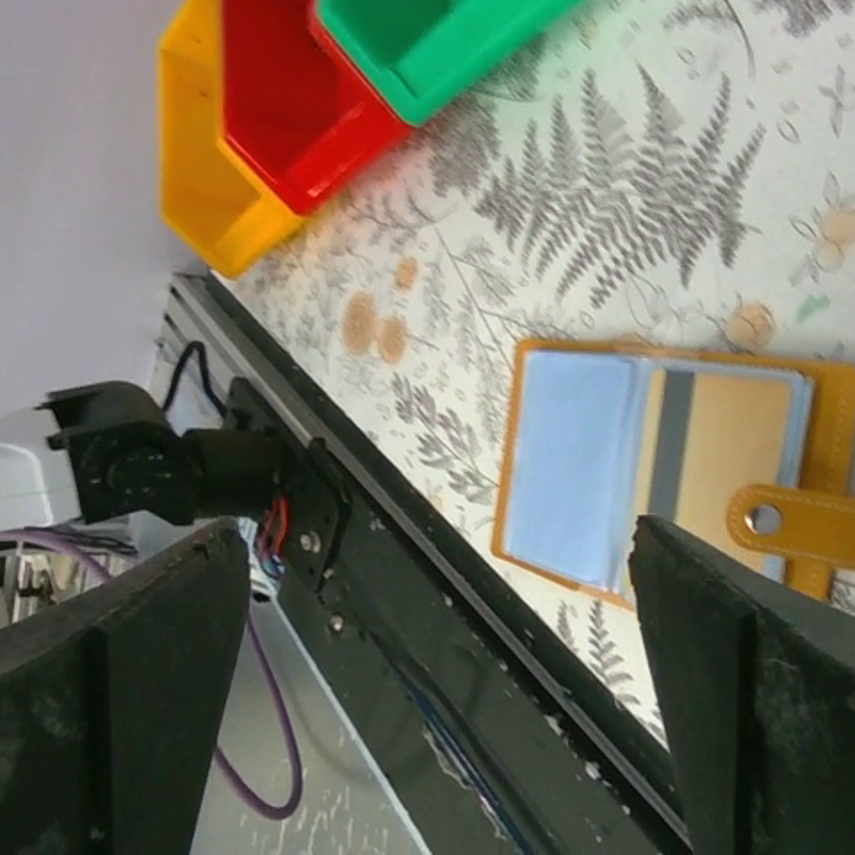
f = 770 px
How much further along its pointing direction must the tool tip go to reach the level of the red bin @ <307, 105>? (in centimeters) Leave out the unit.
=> 39.2
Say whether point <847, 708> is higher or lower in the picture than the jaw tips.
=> lower
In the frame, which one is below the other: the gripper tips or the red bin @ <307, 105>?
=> the gripper tips
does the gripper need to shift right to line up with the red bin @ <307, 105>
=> nope
